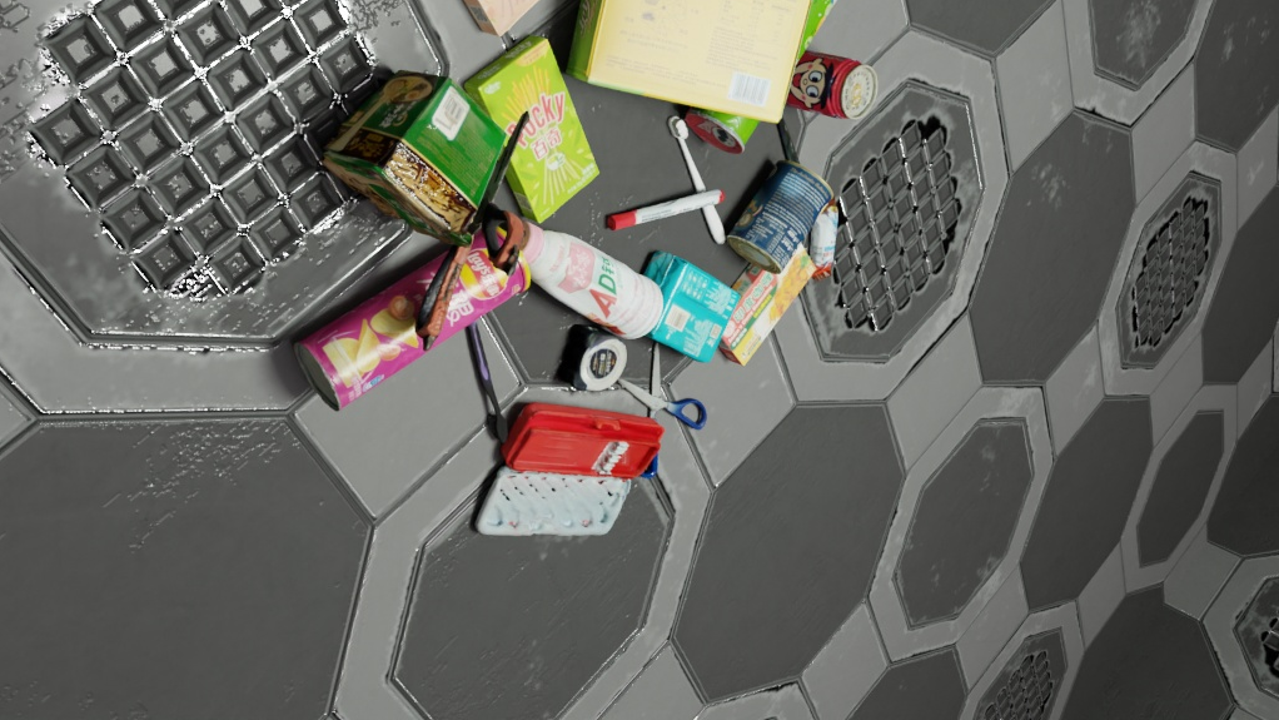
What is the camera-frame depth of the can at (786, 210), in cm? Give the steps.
Edges: (811, 171), (749, 263)
Real size parallel to the image plane: about 12.5 cm
Apparent size = sqrt((811 - 749)^2 + (263 - 171)^2) = 111 px
Focal length: about 1150 px
Distance = focal length * real size / apparent size = 1150 * 12.5 / 111 = 129.5 cm
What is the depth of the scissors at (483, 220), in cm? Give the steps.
Edges: (529, 120), (415, 332)
Real size parallel to the image plane: about 20.2 cm
Apparent size = sqrt((529 - 415)^2 + (332 - 120)^2) = 241 px
Distance = focal length * real size / apparent size = 1150 * 20.2 / 241 = 96.4 cm
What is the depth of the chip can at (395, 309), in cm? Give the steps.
Edges: (320, 393), (524, 263)
Real size parallel to the image plane: about 21.4 cm
Apparent size = sqrt((524 - 320)^2 + (393 - 263)^2) = 242 px
Distance = focal length * real size / apparent size = 1150 * 21.4 / 242 = 101.7 cm
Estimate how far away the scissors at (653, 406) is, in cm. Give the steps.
Edges: (655, 344), (645, 476)
Real size parallel to the image plane: about 15.3 cm
Apparent size = sqrt((655 - 645)^2 + (476 - 344)^2) = 132 px
Distance = focal length * real size / apparent size = 1150 * 15.3 / 132 = 133.3 cm
